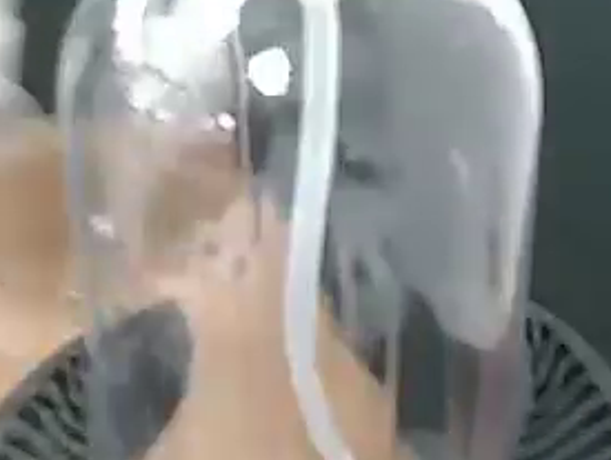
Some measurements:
Identify the one closer to the camera: the spot at pixel (543,32) or the spot at pixel (569,245). Answer: The spot at pixel (569,245).
is the spot at pixel (547,50) more distant from the lens than the spot at pixel (545,254) Answer: yep
How far away does the spot at pixel (581,198) sit from the point where this was shot? Answer: Depth: 39.5 cm.
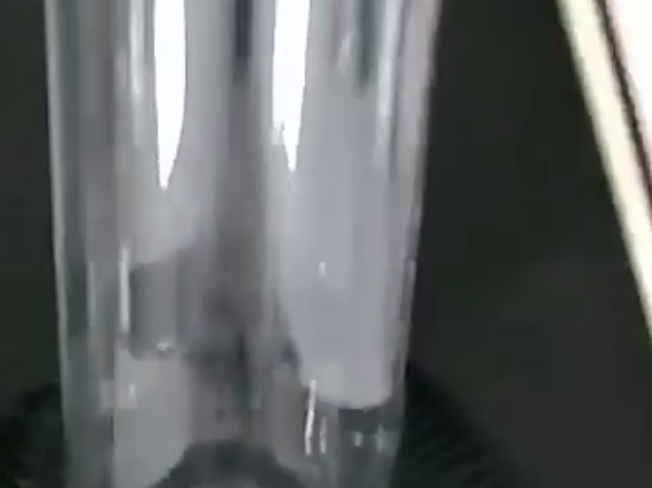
How far away does the spot at pixel (43,26) sit from the point where this was shot? Answer: Depth: 11.1 cm.
